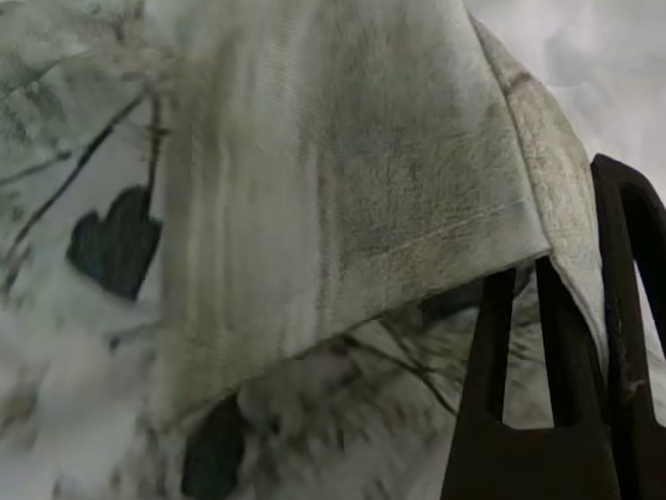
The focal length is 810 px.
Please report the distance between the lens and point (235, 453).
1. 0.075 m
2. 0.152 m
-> 2.
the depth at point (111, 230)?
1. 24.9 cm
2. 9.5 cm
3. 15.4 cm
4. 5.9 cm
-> 3.
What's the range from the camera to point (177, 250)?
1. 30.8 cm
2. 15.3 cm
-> 2.
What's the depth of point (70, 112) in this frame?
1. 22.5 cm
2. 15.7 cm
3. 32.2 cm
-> 2.
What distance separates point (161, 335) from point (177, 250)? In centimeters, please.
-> 1.5 cm
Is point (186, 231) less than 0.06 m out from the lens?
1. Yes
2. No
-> 2.
